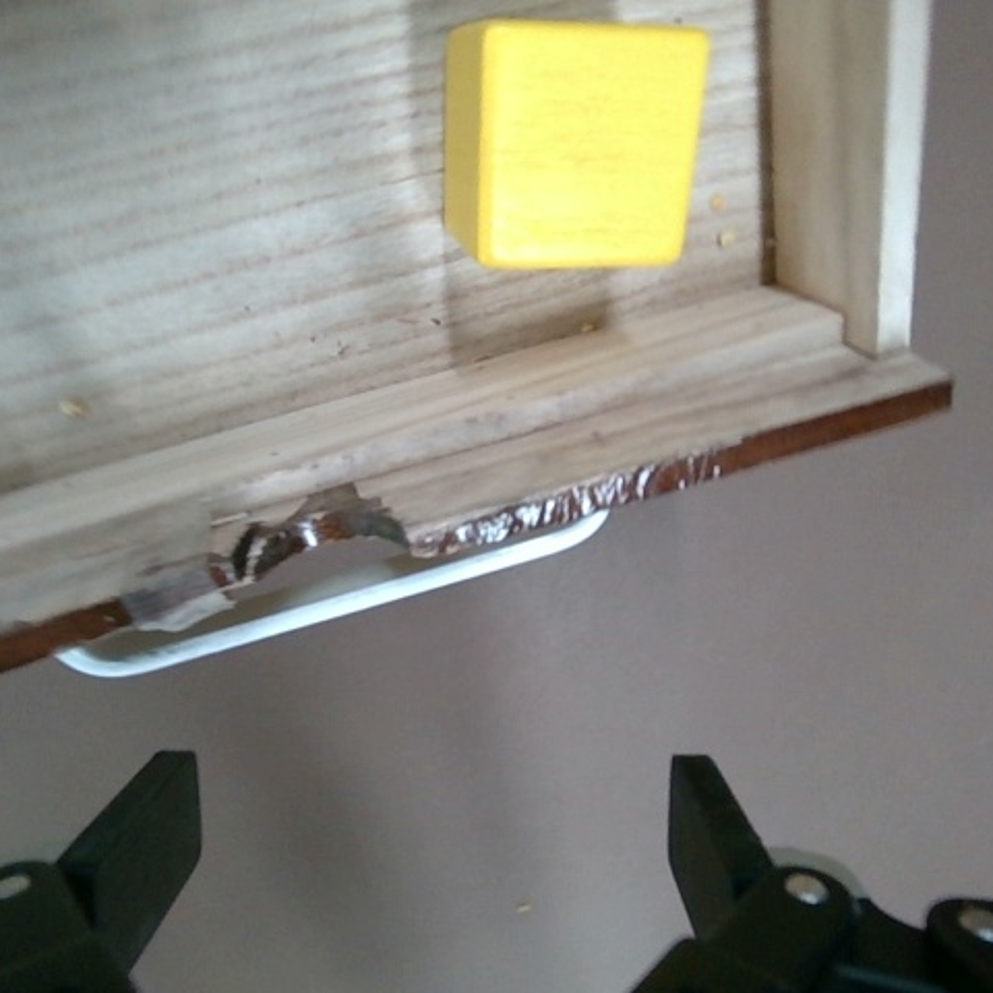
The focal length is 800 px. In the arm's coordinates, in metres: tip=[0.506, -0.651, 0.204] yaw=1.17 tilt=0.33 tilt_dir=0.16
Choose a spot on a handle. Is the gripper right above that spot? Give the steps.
Handle: at (329, 611)
Where the gripper would land: (391, 602)
Error right in the picture ≈ -0.018 m
Error up in the picture ≈ 0.002 m
Picture right, in the arm's axes = (cos(yaw), sin(yaw)) = (cos(1.17), sin(1.17)) = (0.390, 0.921)
Picture up, in the arm's axes = (-sin(yaw), cos(yaw)) = (-0.921, 0.390)
Move = error right · picture right + error up · picture up = -0.018 · (0.390, 0.921) + 0.002 · (-0.921, 0.390) = (-0.009, -0.016) m
Goal = tip + move = (0.506, -0.651) + (-0.009, -0.016) = (0.497, -0.667) m
Distance to move = √((-0.009)² + (-0.016)²) = 0.018 m
Lined up (within 0.02 m)? 0.018 < 0.02, so yes
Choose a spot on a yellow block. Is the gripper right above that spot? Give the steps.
Yellow block: at (574, 141)
Where the gripper would land: (391, 602)
Error right in the picture ≈ 0.044 m
Error up in the picture ≈ 0.127 m
Picture right, in the arm's axes = (cos(yaw), sin(yaw)) = (cos(1.17), sin(1.17)) = (0.390, 0.921)
Picture up, in the arm's axes = (-sin(yaw), cos(yaw)) = (-0.921, 0.390)
Move = error right · picture right + error up · picture up = 0.044 · (0.390, 0.921) + 0.127 · (-0.921, 0.390) = (-0.100, 0.090) m
Goal = tip + move = (0.506, -0.651) + (-0.100, 0.090) = (0.406, -0.561) m
Distance to move = √((-0.100)² + 0.090²) = 0.135 m
Lined up (within 0.02 m)? 0.135 ≥ 0.02, so no
